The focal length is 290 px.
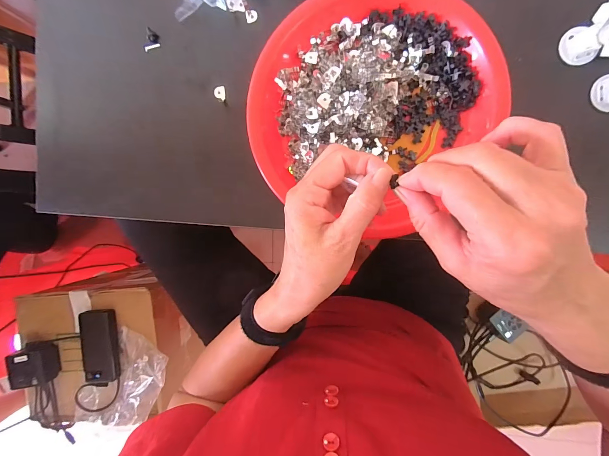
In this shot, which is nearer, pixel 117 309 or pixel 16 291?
pixel 117 309

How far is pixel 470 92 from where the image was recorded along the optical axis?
0.261 m

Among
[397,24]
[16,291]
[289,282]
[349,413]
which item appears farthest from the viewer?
[16,291]

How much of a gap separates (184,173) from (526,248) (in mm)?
319

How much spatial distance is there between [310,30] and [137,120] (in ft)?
0.695

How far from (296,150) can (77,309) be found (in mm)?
656

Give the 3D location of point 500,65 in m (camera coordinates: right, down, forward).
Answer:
(0.172, -0.143, 0.251)

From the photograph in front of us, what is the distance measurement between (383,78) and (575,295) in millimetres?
222

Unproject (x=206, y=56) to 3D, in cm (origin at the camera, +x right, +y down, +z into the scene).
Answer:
(-10.7, -18.8, 31.3)

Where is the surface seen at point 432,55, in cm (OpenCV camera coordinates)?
(12.0, -16.1, 26.8)

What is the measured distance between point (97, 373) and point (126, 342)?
0.273ft

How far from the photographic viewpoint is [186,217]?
1.097ft

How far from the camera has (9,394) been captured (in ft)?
3.190

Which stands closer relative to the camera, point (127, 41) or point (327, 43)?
point (327, 43)

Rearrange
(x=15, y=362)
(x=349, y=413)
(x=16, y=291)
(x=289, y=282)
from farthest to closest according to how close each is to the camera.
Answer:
1. (x=16, y=291)
2. (x=15, y=362)
3. (x=349, y=413)
4. (x=289, y=282)

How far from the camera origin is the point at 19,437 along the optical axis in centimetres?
145.3

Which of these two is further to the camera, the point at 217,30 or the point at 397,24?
the point at 217,30

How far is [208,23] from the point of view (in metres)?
0.307

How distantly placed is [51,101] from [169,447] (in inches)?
14.74

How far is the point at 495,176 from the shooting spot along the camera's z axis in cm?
14.3

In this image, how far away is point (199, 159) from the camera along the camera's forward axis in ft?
1.071

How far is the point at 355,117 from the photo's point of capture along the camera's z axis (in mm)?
268

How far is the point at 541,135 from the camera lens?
0.155 metres
